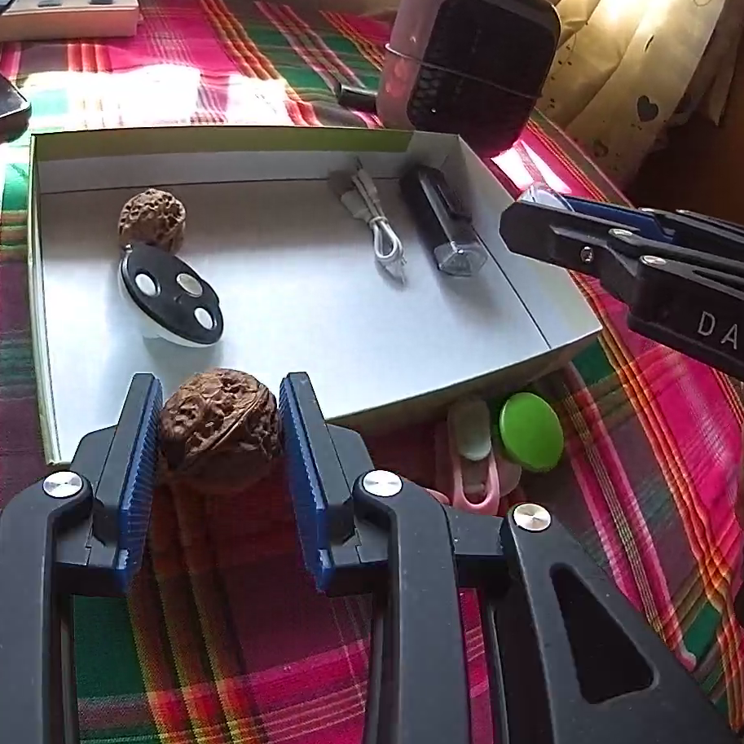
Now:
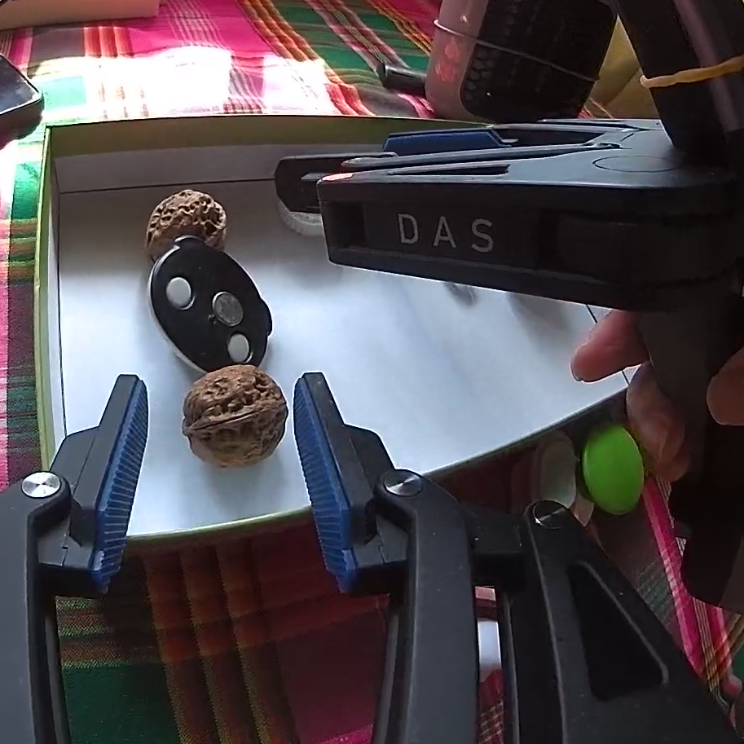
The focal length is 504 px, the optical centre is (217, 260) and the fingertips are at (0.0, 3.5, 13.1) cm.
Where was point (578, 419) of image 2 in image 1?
[495, 384]
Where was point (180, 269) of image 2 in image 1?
[146, 258]
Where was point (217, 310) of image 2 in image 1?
[181, 287]
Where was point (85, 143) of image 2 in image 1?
[67, 148]
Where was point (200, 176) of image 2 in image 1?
[167, 178]
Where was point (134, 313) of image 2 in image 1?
[108, 290]
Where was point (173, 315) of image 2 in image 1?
[143, 295]
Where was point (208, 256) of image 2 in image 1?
[170, 244]
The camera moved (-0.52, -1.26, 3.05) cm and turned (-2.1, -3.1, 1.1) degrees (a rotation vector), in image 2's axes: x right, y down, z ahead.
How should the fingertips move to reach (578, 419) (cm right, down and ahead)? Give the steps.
In image 1: (495, 384)
Lens distortion: too large to triangulate
Depth ≈ 13.3 cm
Right of the camera ≈ 12.3 cm
Down from the camera ≈ 5.4 cm
Offset = (right, down, depth) − fingertips = (12.3, 5.4, 13.3) − (0.0, 3.5, 13.1) = (12.3, 1.9, 0.2) cm
Between the fingers? no
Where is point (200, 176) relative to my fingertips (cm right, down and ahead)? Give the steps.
In image 1: (167, 178)
Lens distortion: small
Corrected for the turn = (167, 178) rotated by (2.1, 3.1, -1.1) degrees = (192, 160)
Parallax in y = 160 − 176 = -16 px
Pixels from centre = 160 − 260 = -100 px
Depth = (focal length × move down − pixels from centre × move ahead) / parallax = (504 × (-1.26) − (-100) × 3.05) / (-16) = (-635.04 − (-305)) / (-16) = -330.04 / (-16) = 20.6 cm
Right of the camera = (x − centre x) × depth / focal length = (200 − 217) × 20.6 / 504 = -0.7 cm
Down from the camera = (y − centre y) × depth / focal length = (176 − 260) × 20.6 / 504 = -3.4 cm
Offset = (right, down, depth) − fingertips = (-0.7, -3.4, 20.6) − (0.0, 3.5, 13.1) = (-0.7, -6.9, 7.5) cm
Between the fingers? no
